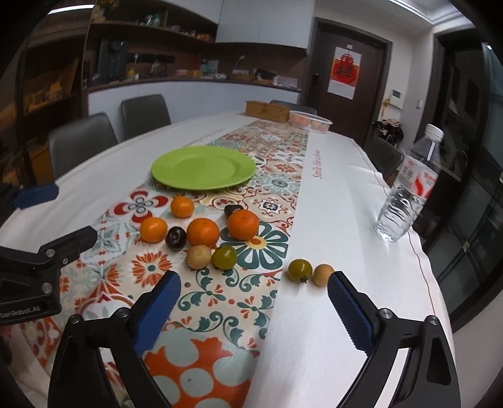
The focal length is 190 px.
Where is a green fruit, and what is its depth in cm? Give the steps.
Pixel: (299, 268)
Edges: (287, 270), (312, 271)
Span in pixels = sqrt((312 - 287)**2 + (271 - 270)**2) = 25 px
Physical span ~ 2.8 cm
Distance = focal length * physical span / span in pixels = 190 * 2.8 / 25 = 21.3 cm
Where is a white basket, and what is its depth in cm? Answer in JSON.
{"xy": [301, 119], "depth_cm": 96.5}
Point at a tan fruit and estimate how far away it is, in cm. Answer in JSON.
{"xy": [322, 272], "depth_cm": 20.1}
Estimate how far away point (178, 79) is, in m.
1.179
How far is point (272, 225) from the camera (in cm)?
28.5
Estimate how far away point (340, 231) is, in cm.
29.8
